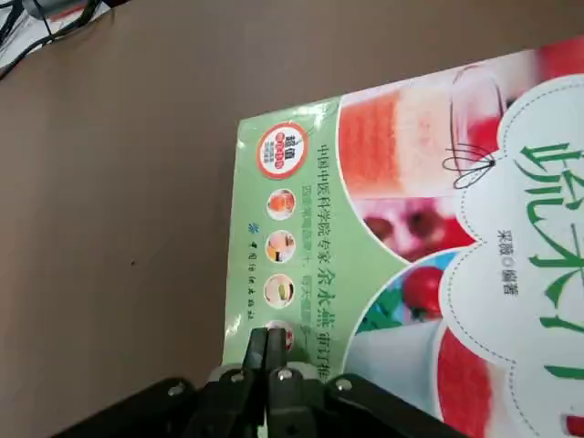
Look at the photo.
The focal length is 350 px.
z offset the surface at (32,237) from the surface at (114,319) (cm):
7
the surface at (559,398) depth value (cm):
12
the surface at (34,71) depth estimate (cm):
43
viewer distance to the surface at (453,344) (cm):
14
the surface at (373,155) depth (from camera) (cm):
17
